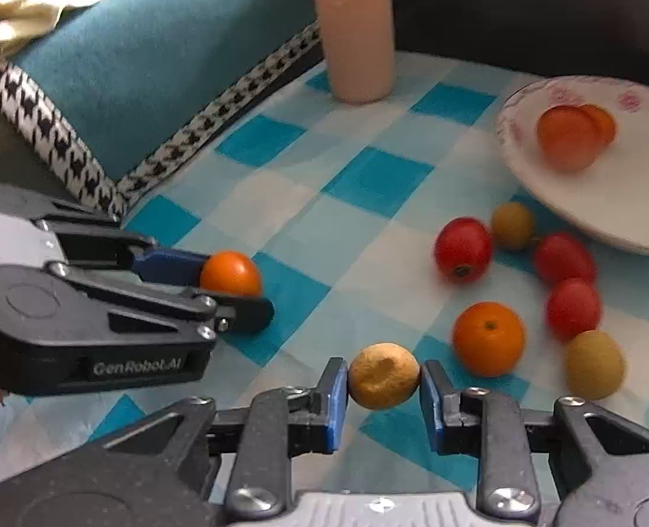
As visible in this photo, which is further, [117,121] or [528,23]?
[528,23]

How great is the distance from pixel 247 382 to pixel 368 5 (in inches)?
10.72

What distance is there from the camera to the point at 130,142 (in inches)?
11.15

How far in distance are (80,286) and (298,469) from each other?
11.5cm

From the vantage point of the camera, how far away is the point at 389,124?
32.7cm

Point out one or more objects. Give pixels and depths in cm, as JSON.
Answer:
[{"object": "blue-checked cloth", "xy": [320, 178], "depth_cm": 29.8}, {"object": "tan round fruit", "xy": [383, 376], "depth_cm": 13.3}, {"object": "dark raised wall", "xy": [614, 2], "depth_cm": 24.1}]

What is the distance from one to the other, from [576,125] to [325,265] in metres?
0.173

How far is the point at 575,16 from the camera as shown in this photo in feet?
0.898

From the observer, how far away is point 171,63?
0.284 meters

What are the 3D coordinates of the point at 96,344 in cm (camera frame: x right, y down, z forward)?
(-6.3, 2.2, 10.8)

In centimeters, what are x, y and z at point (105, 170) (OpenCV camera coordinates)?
(-15.5, -6.4, 27.6)

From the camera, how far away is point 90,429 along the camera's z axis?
20.5 centimetres

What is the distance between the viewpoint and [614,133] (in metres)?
0.242

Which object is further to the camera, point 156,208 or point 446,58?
point 446,58

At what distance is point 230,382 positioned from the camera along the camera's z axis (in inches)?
8.26

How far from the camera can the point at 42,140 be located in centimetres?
22.9

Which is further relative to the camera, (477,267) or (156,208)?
(156,208)

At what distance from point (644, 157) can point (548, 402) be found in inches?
7.74
